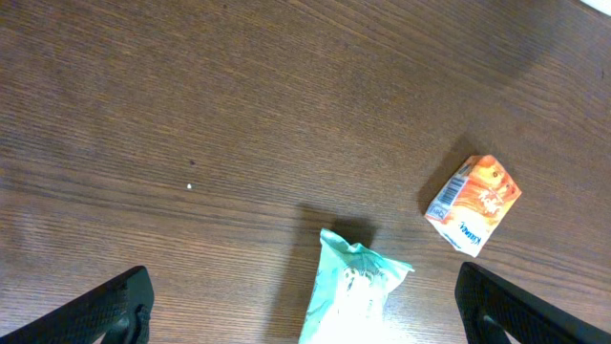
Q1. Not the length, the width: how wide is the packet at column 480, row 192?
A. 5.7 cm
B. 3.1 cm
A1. A

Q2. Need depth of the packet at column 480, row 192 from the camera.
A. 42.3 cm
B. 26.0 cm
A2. B

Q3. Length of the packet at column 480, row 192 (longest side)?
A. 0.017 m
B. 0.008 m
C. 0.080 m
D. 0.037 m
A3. C

